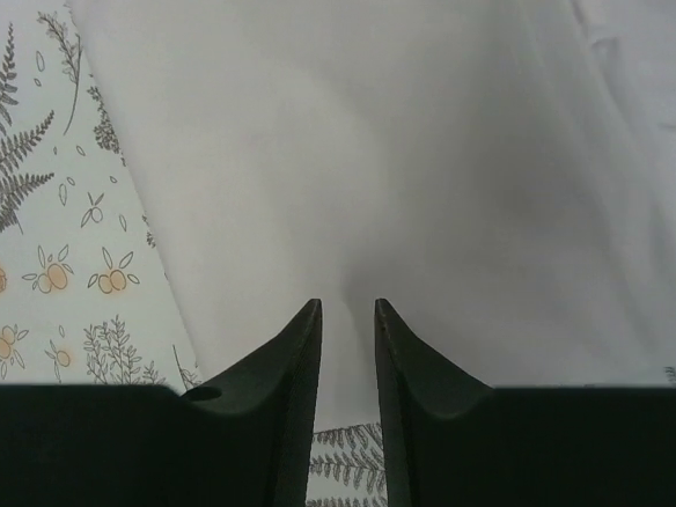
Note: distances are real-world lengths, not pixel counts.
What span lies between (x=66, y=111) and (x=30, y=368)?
0.135 metres

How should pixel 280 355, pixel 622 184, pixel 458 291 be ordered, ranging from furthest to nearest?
pixel 458 291 > pixel 622 184 > pixel 280 355

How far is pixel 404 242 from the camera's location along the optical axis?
0.160 m

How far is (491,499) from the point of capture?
0.123 feet

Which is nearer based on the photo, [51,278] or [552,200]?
[552,200]

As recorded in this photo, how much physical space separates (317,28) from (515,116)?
7.2cm

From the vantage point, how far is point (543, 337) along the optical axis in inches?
5.93

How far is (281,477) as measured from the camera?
0.233 ft

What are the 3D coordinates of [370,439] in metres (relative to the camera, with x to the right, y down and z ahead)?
(0.014, 0.077, 0.187)

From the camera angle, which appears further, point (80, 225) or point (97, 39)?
point (80, 225)

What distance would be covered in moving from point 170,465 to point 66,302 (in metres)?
0.223

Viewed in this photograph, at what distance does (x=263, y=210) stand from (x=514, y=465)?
151 mm

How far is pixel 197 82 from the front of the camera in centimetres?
17.2

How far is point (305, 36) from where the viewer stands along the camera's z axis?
15.5 centimetres

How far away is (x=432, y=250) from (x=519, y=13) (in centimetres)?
7.8

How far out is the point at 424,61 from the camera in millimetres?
145

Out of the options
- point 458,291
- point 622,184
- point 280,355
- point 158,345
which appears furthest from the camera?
point 158,345

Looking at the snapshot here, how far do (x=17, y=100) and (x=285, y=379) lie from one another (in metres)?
0.213

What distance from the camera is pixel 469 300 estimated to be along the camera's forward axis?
0.157 meters

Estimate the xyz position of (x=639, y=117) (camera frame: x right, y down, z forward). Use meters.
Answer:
(0.090, -0.041, 0.132)

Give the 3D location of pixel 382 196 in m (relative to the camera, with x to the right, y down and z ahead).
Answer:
(0.016, -0.020, 0.159)

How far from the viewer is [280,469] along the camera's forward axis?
7.1 cm

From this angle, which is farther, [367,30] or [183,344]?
[183,344]
